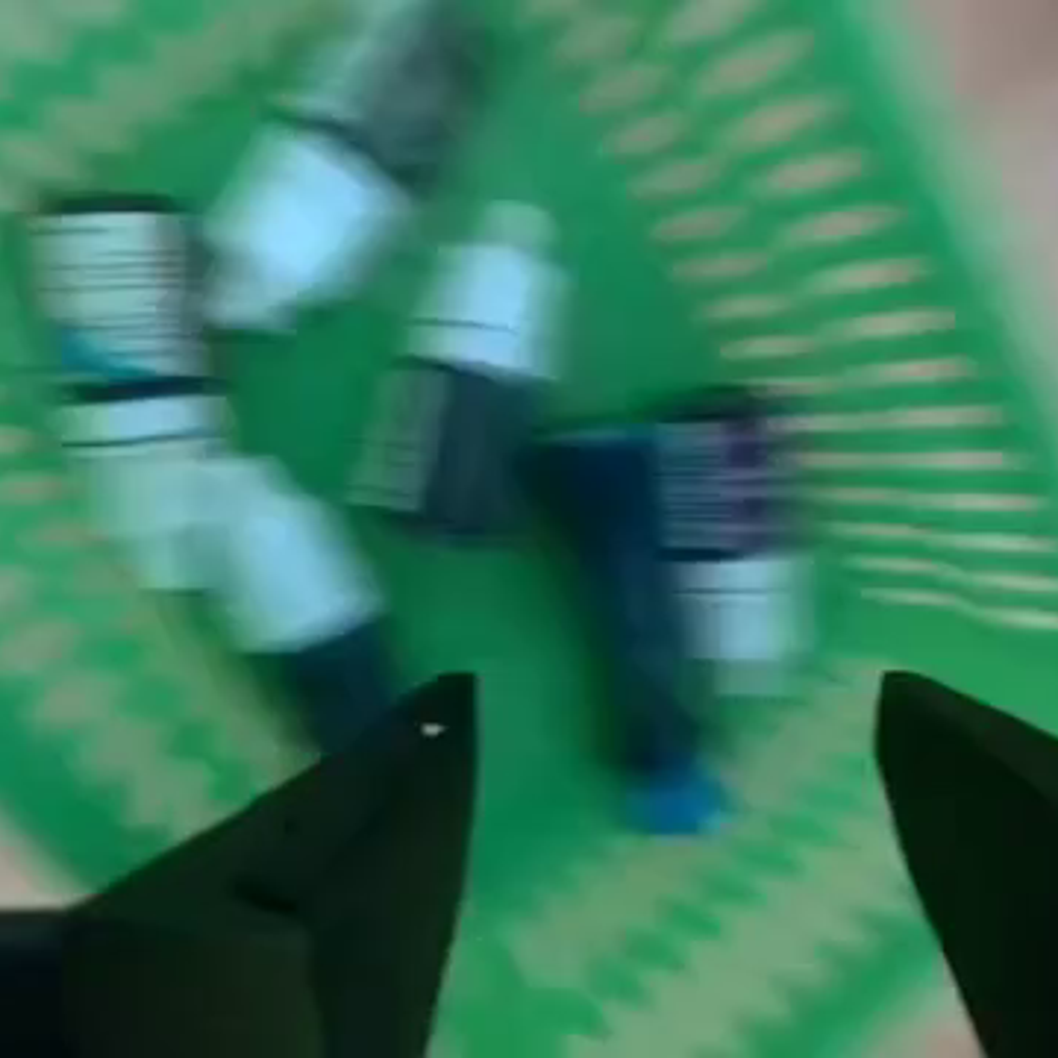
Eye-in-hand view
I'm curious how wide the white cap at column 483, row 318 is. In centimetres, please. 1.8 centimetres
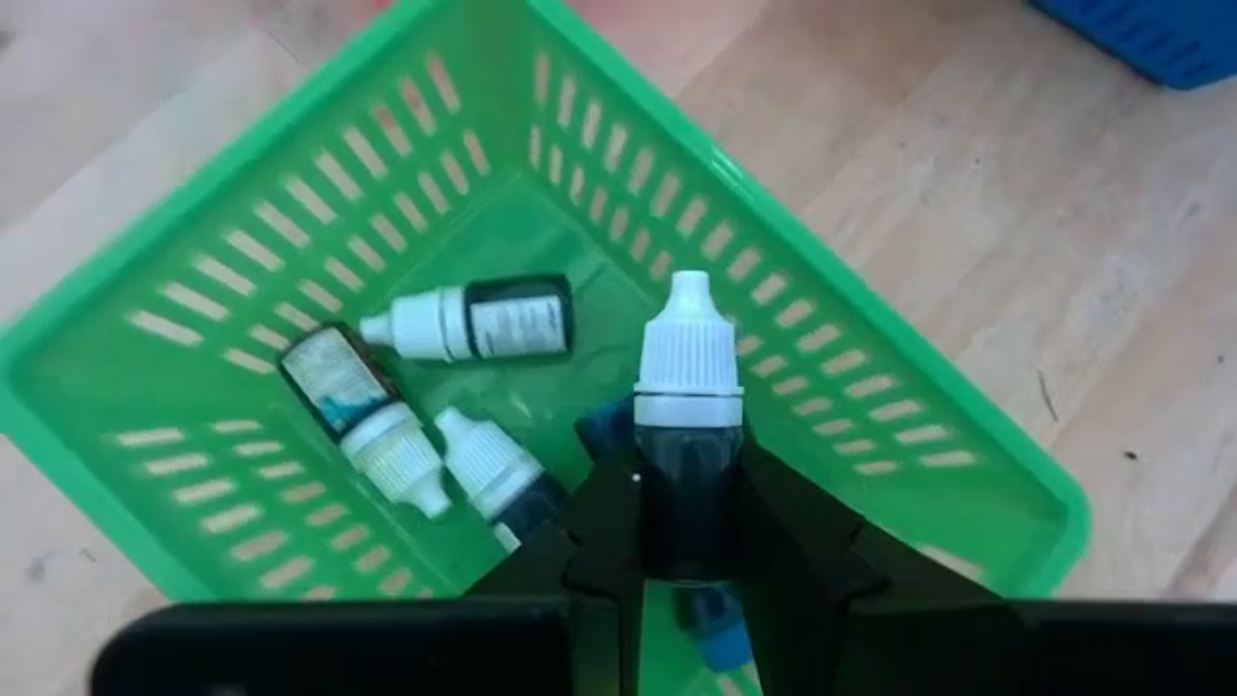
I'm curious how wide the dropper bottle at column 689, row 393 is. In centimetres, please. 1.6 centimetres
